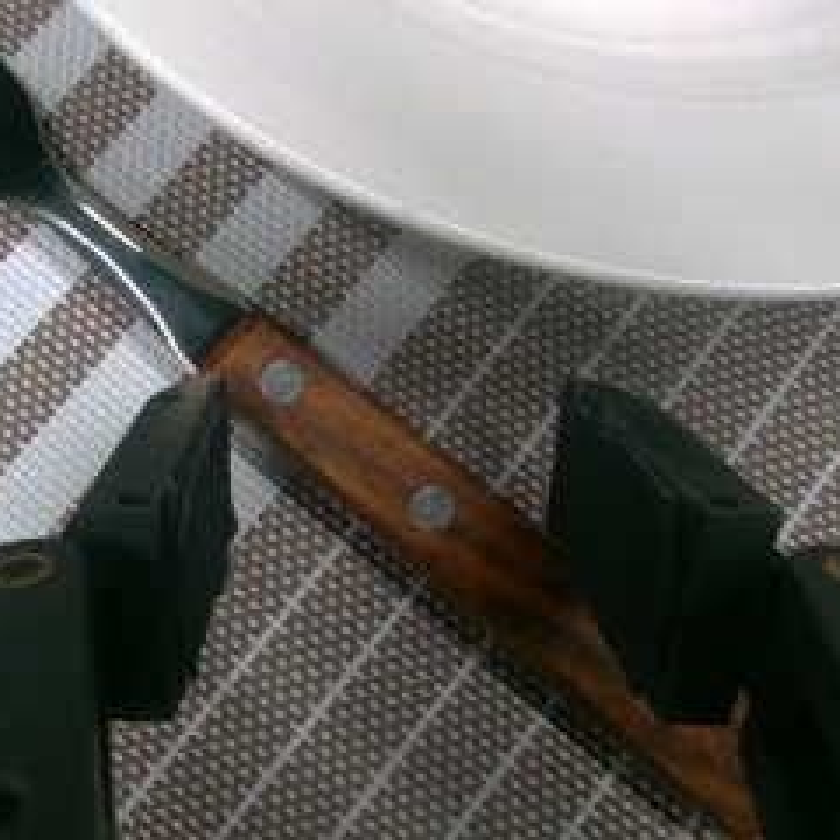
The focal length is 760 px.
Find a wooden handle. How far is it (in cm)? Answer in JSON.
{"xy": [484, 558], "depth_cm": 9.2}
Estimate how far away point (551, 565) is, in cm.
9.2
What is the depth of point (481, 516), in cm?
9.3
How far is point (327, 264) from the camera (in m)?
0.12
